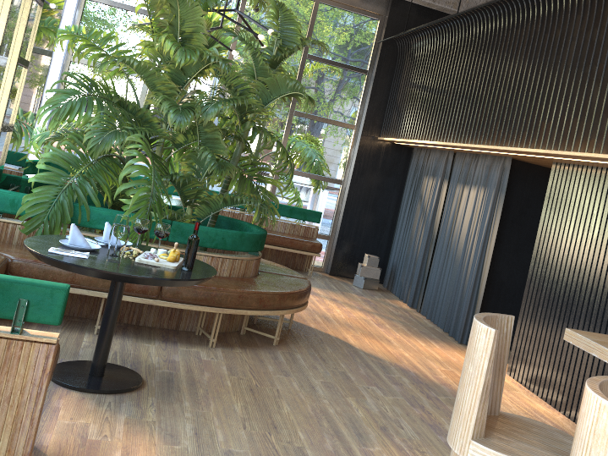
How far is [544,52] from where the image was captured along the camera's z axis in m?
6.32

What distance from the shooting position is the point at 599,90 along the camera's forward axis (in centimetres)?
529

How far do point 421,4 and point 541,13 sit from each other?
392 centimetres

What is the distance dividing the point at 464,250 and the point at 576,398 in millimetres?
2689

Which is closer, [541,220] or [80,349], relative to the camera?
[80,349]

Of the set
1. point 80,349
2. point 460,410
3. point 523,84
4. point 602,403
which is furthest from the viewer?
point 523,84

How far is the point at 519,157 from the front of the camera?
729cm

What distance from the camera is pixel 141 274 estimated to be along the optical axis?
14.2 ft

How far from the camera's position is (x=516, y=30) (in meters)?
6.88

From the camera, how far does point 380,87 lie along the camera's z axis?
415 inches

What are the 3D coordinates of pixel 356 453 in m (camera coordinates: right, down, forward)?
(0.31, 1.27, 4.39)

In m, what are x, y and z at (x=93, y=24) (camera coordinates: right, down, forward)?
(-2.68, -2.61, 9.97)

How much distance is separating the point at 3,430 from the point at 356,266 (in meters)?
7.78

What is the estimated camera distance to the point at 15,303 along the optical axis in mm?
3256

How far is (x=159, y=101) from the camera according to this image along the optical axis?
613 centimetres

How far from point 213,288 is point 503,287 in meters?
3.49

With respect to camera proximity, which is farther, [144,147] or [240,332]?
[240,332]

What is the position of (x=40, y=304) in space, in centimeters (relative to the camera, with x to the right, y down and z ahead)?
(-105, 30, 327)

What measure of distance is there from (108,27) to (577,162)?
6.52 meters

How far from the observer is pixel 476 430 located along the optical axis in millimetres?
2727

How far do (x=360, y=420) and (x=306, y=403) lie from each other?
1.23 ft

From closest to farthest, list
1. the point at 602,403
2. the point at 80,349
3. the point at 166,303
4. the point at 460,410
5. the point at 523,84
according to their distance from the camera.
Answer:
the point at 602,403 < the point at 460,410 < the point at 80,349 < the point at 166,303 < the point at 523,84
